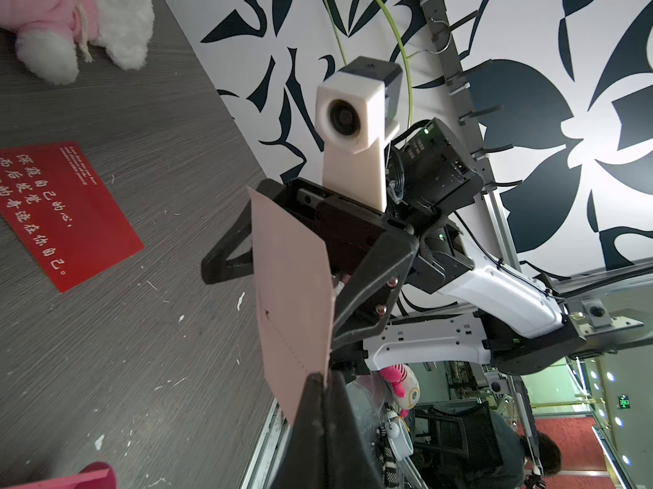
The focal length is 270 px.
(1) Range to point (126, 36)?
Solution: 357 mm.
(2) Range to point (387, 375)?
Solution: 869 mm.
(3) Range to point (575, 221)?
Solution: 623 mm.
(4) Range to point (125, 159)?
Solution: 365 mm.
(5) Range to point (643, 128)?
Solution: 512 mm.
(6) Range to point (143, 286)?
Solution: 341 mm.
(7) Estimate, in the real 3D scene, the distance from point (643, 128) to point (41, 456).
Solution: 946 mm.
